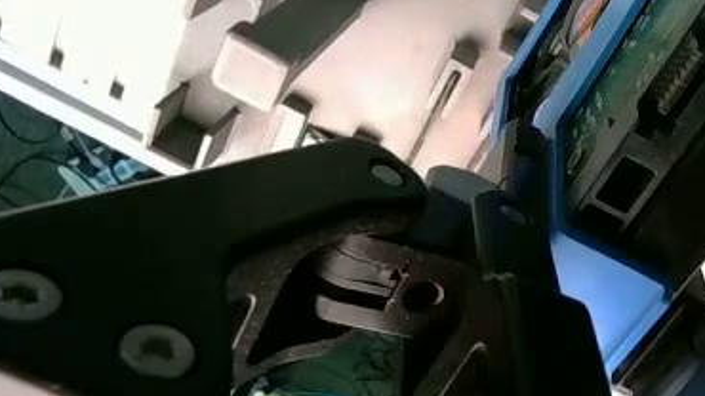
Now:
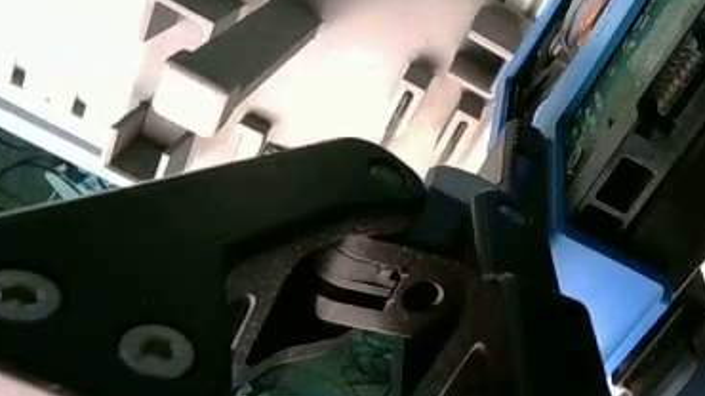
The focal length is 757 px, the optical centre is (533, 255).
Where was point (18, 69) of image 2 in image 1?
[56, 51]
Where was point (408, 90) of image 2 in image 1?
[456, 69]
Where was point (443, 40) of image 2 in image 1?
[490, 19]
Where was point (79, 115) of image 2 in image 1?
[116, 97]
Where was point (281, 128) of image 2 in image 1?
[321, 109]
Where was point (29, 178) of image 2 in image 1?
[42, 172]
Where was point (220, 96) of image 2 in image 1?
[281, 68]
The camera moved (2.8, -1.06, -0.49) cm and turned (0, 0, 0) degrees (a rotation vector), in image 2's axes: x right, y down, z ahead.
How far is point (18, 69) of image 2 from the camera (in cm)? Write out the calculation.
In image 1: (56, 51)
Lens distortion: too large to triangulate
Depth by eye ≈ 47.8 cm
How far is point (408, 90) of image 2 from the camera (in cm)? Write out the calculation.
In image 1: (456, 69)
Lens distortion: small
Corrected for the turn = (456, 69) rotated by (0, 0, 0) degrees = (456, 69)
Disparity in x = 456 − 408 = 48 px
Pixels from centre = 456 − 533 = -77 px
Depth = (focal length × move right − pixels from centre × move ahead) ÷ disparity = (757 × 2.8 − (-77) × (-0.49)) ÷ 48 = (2119.6 − 37.73) ÷ 48 = 2081.87 ÷ 48 = 43.4 cm
